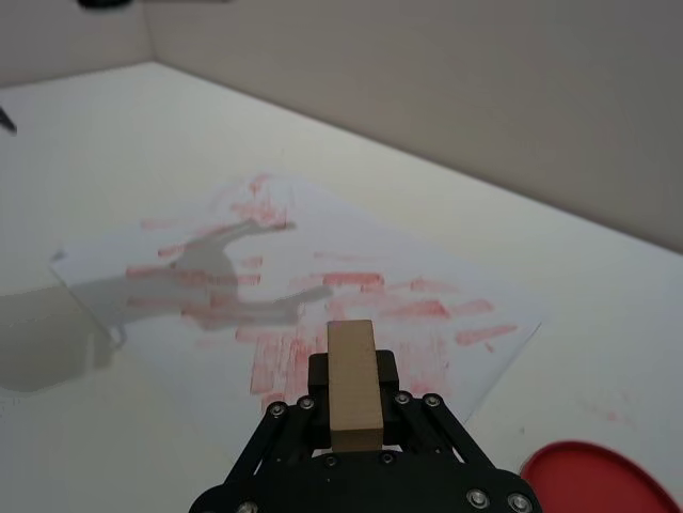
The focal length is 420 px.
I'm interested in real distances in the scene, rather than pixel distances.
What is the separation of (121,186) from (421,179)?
27.9 centimetres

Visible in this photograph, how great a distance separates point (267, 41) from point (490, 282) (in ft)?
1.411

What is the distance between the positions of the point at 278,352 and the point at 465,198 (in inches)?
8.99

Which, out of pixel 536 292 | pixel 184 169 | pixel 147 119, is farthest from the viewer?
pixel 147 119

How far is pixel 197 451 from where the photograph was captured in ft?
0.624

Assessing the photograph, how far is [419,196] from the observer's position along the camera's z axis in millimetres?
376

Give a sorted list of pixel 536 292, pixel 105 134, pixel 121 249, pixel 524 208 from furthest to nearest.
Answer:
pixel 105 134 > pixel 524 208 > pixel 121 249 > pixel 536 292

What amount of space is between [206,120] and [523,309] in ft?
1.389

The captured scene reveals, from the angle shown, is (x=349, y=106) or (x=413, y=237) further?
(x=349, y=106)

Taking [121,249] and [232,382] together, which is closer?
[232,382]

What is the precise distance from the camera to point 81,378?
220 millimetres

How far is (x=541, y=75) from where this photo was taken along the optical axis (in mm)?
348

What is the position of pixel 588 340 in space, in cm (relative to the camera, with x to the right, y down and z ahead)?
(14.7, 5.0, 24.9)

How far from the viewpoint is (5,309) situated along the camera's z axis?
0.857ft

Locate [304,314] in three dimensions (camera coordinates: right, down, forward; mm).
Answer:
(-24, 36, 259)

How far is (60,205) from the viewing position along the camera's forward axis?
356 millimetres

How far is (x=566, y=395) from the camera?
0.719ft

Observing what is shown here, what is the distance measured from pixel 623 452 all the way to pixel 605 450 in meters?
0.024

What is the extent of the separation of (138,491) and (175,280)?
0.451ft

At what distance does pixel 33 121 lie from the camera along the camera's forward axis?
0.503m

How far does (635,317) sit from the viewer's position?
26.5 centimetres

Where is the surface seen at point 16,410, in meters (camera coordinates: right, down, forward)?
(-0.162, 0.076, 0.206)
